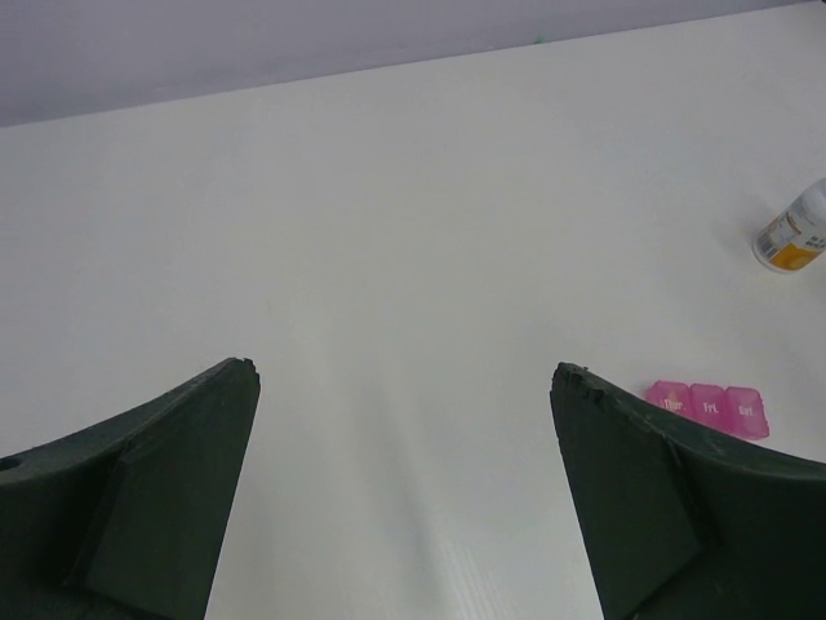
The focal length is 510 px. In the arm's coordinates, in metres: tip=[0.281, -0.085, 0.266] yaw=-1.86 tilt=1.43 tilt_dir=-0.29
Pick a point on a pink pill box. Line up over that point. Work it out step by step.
Pink pill box: at (732, 410)
Spot straight below the gripper: (394, 521)
Error right in the picture ≈ 0.259 m
Error up in the picture ≈ 0.076 m
Picture right, in the arm's axes = (cos(yaw), sin(yaw)) = (cos(-1.86), sin(-1.86)) = (-0.285, -0.958)
Picture up, in the arm's axes = (-sin(yaw), cos(yaw)) = (0.958, -0.285)
Move = error right × picture right + error up × picture up = 0.259 × (-0.285, -0.958) + 0.076 × (0.958, -0.285) = (-0.001, -0.270) m
Target = tip + move = (0.281, -0.085) + (-0.001, -0.270) = (0.280, -0.355) m
Distance to move = √((-0.001)² + (-0.270)²) = 0.270 m
Lined up to begin with (within 0.02 m)? 0.270 ≥ 0.02, so no
